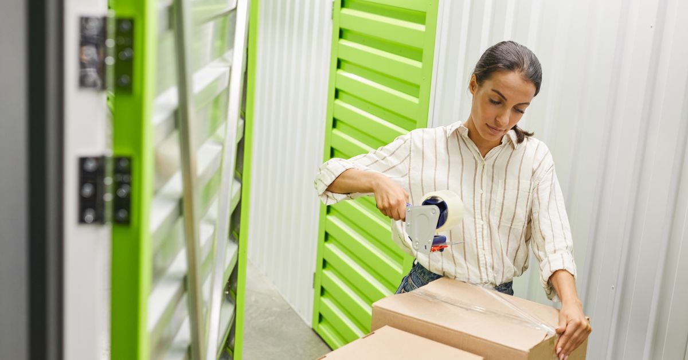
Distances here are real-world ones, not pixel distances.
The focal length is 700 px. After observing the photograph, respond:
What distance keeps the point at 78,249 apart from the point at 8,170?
0.62ft

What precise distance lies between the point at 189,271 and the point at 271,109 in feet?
12.7

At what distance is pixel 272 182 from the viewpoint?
5281 mm

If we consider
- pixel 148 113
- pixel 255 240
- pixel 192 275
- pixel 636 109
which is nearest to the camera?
pixel 148 113

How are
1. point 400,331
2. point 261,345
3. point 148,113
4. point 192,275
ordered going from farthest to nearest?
point 261,345 > point 400,331 > point 192,275 > point 148,113

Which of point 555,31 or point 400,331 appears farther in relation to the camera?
point 555,31

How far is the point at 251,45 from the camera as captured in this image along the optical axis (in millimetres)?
2334

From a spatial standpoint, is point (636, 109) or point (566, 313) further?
point (636, 109)

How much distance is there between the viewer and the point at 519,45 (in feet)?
7.43

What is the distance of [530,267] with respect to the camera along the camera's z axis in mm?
2852

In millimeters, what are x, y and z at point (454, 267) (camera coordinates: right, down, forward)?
(366, 290, 2326)

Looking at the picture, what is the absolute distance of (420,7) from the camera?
11.1ft

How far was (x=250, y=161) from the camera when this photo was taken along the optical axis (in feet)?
7.80

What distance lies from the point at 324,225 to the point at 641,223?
7.64 ft

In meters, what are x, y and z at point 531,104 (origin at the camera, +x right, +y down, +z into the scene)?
(0.75, -0.31, 2.82)

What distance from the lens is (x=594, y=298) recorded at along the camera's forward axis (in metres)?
2.61

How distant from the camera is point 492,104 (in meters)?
2.23

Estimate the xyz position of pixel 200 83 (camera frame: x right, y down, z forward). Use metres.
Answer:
(-0.33, -0.22, 1.60)

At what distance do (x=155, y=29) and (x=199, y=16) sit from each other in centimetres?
42

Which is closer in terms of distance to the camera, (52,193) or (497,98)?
(52,193)

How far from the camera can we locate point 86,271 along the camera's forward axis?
121cm

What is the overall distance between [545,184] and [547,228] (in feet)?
0.52

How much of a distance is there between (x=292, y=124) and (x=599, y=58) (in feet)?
8.73
